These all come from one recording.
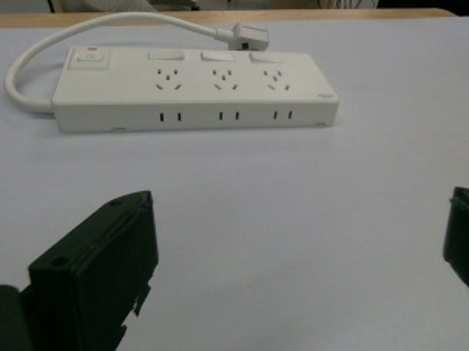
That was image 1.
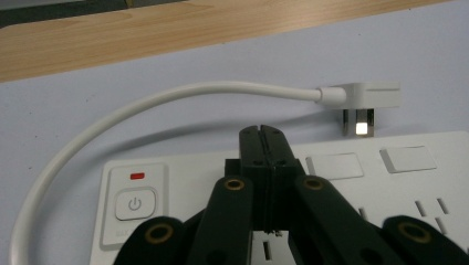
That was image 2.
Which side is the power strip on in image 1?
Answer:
left
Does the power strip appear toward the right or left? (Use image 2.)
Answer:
right
